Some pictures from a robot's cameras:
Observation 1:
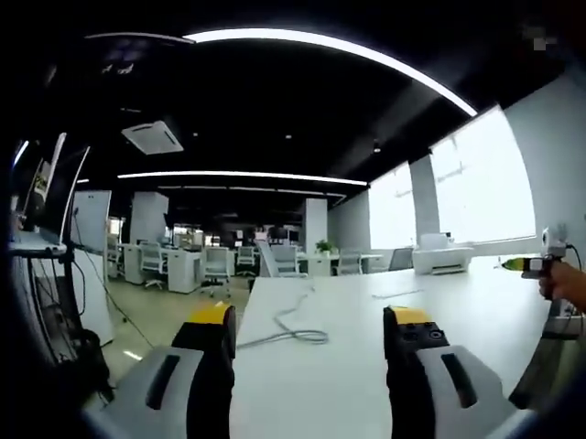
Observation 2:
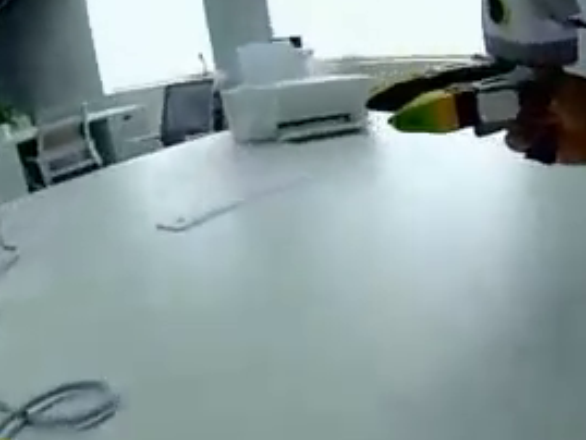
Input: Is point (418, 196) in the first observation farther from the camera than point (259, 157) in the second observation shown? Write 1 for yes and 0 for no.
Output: 1
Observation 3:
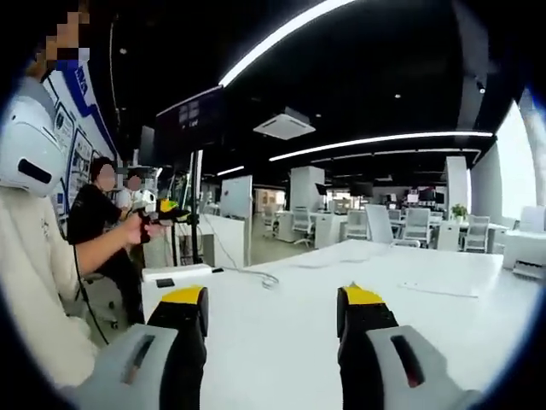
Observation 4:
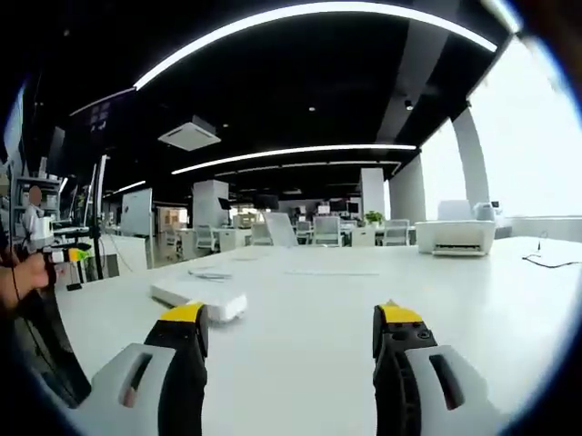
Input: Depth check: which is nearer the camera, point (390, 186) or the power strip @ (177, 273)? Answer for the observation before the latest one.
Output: power strip @ (177, 273)
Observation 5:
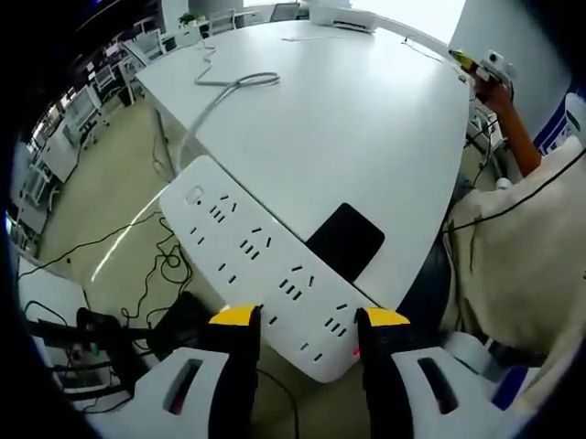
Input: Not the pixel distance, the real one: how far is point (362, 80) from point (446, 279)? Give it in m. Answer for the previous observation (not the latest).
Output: 2.672
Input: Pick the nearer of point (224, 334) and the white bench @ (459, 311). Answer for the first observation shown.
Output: point (224, 334)
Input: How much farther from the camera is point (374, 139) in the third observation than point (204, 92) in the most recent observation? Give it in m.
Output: 3.134
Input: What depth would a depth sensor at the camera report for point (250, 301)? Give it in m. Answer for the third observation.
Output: 0.371
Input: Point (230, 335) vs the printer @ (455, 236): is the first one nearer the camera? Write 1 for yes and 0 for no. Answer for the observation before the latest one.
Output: 1
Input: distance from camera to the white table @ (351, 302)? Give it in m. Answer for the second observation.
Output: 0.424
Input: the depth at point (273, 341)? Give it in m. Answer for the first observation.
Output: 0.315
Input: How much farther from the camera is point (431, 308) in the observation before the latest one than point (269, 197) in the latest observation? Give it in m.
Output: 0.078
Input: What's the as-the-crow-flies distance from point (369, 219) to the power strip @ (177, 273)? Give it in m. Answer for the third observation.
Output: 1.314
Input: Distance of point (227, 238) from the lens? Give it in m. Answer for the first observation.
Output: 5.004
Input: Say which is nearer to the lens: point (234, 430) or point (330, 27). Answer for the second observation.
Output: point (234, 430)
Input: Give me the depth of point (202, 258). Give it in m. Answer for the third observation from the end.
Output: 2.015
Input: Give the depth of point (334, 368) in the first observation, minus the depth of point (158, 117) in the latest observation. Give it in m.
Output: -0.369
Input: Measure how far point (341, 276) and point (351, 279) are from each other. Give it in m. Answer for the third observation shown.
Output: 0.037
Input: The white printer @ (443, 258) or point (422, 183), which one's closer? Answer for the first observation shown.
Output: white printer @ (443, 258)
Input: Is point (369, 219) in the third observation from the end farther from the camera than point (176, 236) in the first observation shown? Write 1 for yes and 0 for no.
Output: 0
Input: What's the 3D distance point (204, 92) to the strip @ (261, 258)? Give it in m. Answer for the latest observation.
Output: 0.318
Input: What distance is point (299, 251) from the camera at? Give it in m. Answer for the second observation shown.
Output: 0.541
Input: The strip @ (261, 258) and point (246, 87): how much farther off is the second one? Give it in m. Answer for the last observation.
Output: 0.119
